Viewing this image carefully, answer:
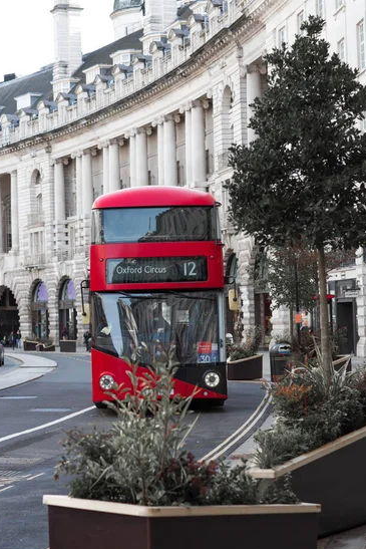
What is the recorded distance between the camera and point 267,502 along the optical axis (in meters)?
7.53

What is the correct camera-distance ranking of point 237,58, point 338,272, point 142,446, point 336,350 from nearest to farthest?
point 142,446, point 336,350, point 338,272, point 237,58

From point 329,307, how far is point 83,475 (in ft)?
146

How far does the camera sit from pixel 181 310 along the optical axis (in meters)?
23.0

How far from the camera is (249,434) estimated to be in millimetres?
19007

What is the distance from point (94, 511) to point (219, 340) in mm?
16517

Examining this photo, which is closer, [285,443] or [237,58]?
[285,443]

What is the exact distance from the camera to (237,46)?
6602cm

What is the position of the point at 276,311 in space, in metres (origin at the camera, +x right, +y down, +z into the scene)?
(4.50, 1.79, 58.20)

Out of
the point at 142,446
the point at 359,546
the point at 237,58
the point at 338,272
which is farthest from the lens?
the point at 237,58

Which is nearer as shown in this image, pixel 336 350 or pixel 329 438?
pixel 329 438

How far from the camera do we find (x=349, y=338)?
5025 centimetres

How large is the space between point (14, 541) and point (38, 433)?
10.7 m

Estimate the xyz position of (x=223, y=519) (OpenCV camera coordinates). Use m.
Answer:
(0.23, 1.42, 7.02)

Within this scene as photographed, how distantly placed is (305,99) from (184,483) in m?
10.9

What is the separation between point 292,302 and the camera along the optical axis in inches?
1689

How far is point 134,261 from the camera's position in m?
22.8

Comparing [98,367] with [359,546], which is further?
[98,367]

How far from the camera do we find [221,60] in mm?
69455

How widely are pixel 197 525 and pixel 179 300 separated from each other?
52.8ft

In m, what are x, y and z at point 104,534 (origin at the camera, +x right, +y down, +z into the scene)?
(-0.45, 1.49, 6.92)

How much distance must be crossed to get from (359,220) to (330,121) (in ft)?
4.89

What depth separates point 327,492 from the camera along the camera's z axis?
9.78 m
